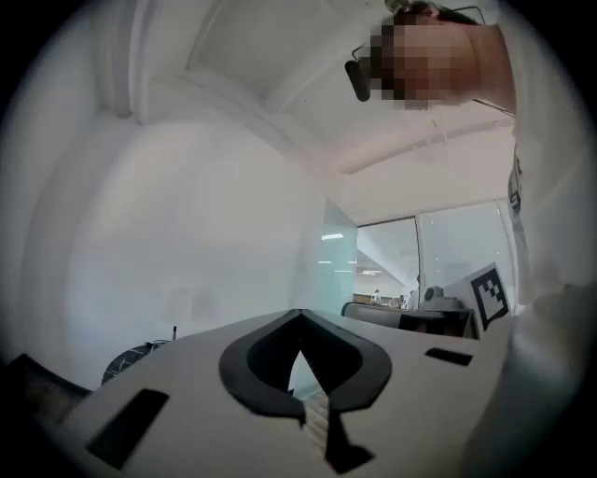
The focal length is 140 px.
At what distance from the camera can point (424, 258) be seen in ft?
4.34

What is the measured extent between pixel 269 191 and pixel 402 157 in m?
2.15

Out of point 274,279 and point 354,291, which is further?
point 354,291

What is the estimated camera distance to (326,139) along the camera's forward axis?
6.533 ft

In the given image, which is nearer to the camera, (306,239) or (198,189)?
(198,189)

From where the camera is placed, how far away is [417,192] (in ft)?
4.98

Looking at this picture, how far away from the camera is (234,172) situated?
101.7 cm

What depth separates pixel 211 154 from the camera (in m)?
0.89

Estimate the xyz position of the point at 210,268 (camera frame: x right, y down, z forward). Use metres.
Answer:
(-0.599, 0.195, 0.843)

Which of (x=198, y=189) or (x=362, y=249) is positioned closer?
(x=198, y=189)

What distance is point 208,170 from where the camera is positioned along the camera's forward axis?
2.875 ft

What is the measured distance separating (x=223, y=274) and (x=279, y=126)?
187.0cm

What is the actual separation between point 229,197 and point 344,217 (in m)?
1.46

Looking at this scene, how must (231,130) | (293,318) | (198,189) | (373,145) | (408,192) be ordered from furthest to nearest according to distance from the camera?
(373,145), (408,192), (231,130), (198,189), (293,318)

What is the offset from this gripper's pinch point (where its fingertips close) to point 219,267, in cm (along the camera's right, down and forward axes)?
(-56.0, 14.1, 77.7)

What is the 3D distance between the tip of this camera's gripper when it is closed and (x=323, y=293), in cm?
150.7

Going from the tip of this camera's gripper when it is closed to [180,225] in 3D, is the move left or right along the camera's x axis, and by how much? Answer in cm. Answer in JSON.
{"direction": "left", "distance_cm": 77.0}

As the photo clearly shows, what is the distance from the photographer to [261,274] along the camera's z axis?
1095 millimetres

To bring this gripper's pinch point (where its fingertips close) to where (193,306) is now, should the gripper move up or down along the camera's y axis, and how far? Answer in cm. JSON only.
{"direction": "down", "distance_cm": 38.2}

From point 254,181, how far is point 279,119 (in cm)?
118.9

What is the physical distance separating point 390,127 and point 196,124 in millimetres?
2367

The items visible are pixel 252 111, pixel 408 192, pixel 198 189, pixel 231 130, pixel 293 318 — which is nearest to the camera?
pixel 293 318

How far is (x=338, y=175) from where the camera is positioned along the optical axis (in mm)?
2422

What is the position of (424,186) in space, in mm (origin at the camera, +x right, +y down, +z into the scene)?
(1683, -716, 1449)

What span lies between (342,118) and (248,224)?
77.67 inches

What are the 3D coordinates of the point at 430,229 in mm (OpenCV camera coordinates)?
(1592, -125, 1342)

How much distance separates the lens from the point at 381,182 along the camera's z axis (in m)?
1.96
